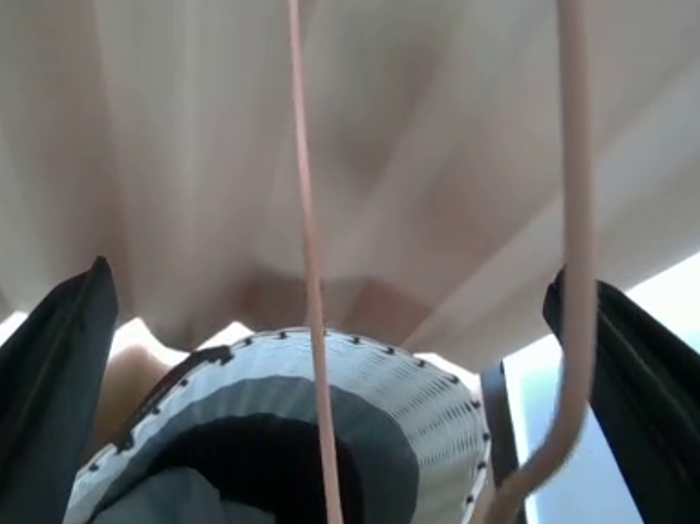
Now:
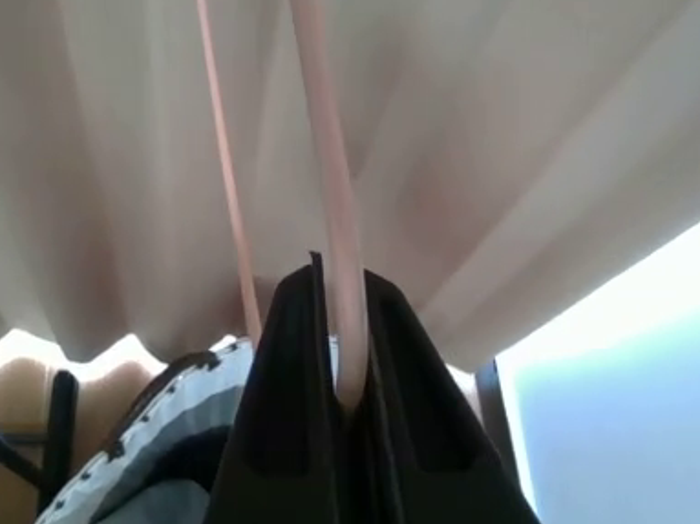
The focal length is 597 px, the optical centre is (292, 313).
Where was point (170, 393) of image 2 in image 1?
[183, 386]
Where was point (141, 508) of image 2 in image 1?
[144, 497]
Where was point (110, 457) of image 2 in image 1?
[119, 449]
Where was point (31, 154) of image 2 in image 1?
[52, 138]
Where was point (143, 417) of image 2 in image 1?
[155, 409]
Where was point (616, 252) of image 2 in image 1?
[634, 264]
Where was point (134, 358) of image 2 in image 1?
[139, 342]
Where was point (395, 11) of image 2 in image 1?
[437, 13]
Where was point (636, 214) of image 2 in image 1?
[658, 227]
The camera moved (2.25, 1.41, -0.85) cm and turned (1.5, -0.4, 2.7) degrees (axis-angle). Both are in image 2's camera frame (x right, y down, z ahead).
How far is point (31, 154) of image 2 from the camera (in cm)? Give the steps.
Match in image 1: (52, 138)
Lens distortion: small
Without the rotation = (52, 138) rotated by (-1.5, 0.4, -2.7) degrees = (51, 167)
Shift in x = 51 - 31 = 20 px
Pixels from centre = 51 - 292 = -241 px
Depth = (focal length × move right - pixels from centre × move ahead) / shift = (597 × 2.25 - (-241) × (-0.85)) / 20 = (1343.25 - 204.85) / 20 = 1138.4 / 20 = 56.9 cm
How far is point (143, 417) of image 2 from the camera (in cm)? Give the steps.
Match in image 1: (155, 409)
Lens distortion: small
Without the rotation = (155, 409) rotated by (-1.5, 0.4, -2.7) degrees = (164, 431)
Shift in x = 164 - 143 = 21 px
Pixels from centre = 164 - 292 = -128 px
Depth = (focal length × move right - pixels from centre × move ahead) / shift = (597 × 2.25 - (-128) × (-0.85)) / 21 = (1343.25 - 108.8) / 21 = 1234.45 / 21 = 58.8 cm
